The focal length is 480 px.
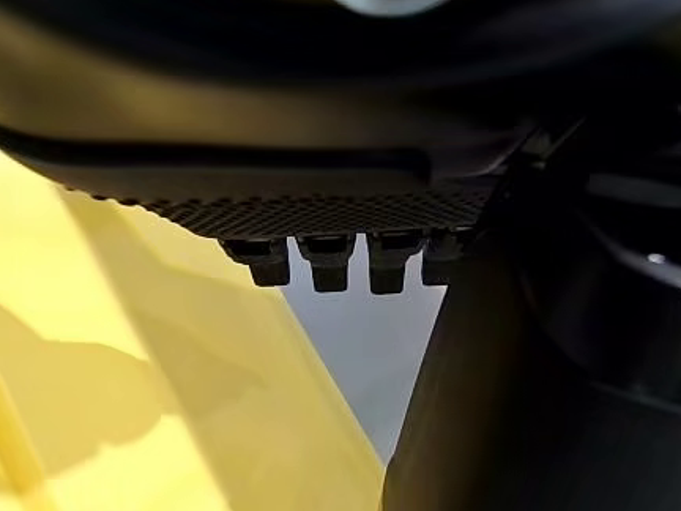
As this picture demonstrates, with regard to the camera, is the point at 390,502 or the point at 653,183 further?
the point at 390,502

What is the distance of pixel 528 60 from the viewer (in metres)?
0.052

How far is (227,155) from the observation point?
0.214 feet

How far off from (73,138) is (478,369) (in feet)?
0.213

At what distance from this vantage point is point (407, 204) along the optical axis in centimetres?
8.2

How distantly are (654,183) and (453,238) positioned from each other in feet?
0.223

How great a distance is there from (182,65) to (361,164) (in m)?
0.024

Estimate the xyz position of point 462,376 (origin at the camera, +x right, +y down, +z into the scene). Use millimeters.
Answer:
(19, 19, 74)

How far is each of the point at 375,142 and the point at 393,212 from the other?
0.025 meters

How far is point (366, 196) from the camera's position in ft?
0.252

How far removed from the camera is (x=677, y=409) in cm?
5.9

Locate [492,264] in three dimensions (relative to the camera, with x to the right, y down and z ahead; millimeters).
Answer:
(23, 1, 70)

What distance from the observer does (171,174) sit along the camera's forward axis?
0.069 m

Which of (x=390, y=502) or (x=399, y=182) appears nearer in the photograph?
(x=399, y=182)

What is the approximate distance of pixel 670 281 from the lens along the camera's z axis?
56mm

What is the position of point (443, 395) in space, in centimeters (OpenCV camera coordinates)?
(1.7, 2.3, 7.8)

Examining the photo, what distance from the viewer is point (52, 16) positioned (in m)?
0.051

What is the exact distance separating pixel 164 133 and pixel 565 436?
67mm

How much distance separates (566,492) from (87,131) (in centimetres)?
8.1

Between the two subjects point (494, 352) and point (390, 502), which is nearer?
point (494, 352)

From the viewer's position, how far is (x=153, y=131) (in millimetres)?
63
